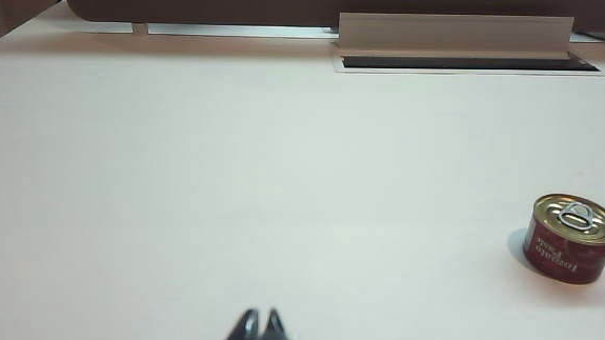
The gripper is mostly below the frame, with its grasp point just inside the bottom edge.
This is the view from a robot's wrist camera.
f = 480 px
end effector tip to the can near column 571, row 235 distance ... 29.1 centimetres
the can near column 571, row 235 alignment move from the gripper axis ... right by 18.2 centimetres and down by 13.3 centimetres
